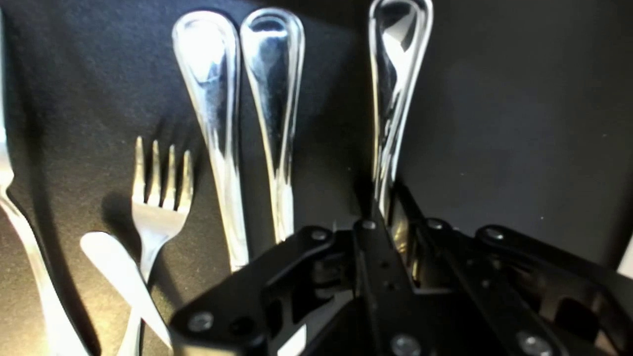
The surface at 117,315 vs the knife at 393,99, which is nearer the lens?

The knife at 393,99

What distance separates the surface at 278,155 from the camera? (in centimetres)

15.4 centimetres

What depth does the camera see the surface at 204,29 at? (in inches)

5.0 inches

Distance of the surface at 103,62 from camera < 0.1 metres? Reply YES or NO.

NO

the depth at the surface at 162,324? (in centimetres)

19.9 centimetres

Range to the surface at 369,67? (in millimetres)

142 millimetres

